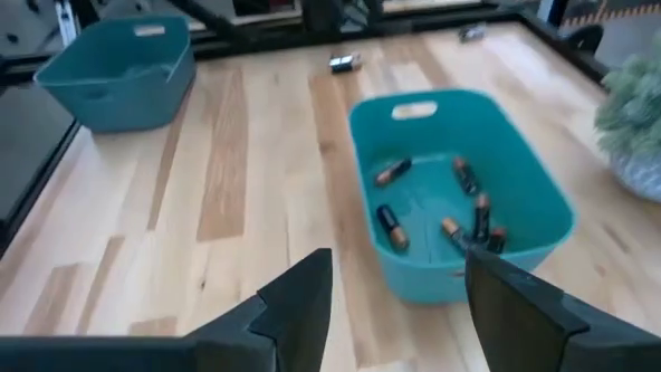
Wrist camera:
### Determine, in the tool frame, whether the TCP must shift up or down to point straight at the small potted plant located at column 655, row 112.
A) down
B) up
B

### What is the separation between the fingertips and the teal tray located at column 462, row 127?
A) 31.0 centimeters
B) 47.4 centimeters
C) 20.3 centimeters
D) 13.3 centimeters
A

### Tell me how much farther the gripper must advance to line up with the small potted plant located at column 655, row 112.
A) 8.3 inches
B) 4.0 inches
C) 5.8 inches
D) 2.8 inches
A

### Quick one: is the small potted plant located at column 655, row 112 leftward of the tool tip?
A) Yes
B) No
B

